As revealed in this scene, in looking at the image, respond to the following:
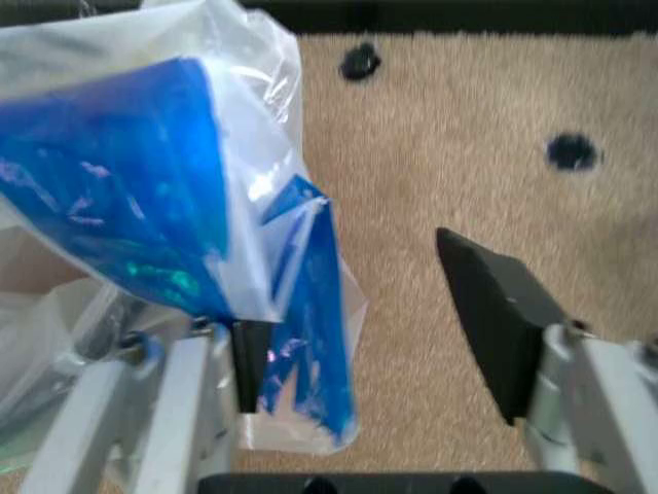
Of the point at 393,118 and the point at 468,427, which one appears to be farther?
the point at 393,118

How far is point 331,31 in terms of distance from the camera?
0.485 meters

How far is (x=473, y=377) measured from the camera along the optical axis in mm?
336

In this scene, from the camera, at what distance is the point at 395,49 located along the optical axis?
472 mm

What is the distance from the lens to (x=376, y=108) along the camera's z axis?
1.471 ft

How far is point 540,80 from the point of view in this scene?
431 mm

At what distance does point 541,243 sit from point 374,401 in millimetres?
228

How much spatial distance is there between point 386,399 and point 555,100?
0.355m

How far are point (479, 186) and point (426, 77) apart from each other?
13.9cm

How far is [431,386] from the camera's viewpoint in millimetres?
337

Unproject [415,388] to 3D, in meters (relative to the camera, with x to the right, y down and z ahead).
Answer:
(0.091, 0.106, 0.338)

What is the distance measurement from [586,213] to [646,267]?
67 millimetres

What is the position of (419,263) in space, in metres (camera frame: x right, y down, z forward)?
(0.106, 0.013, 0.377)

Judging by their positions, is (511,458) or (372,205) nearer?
(511,458)

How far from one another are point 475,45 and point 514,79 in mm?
65

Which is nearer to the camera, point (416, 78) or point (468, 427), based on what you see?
point (468, 427)

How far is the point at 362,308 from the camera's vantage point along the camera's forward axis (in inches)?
14.52

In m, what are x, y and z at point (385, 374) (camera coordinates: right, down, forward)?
(0.061, 0.097, 0.345)

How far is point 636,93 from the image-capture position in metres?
0.410

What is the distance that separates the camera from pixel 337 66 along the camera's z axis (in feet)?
1.561

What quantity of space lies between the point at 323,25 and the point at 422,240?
0.913ft
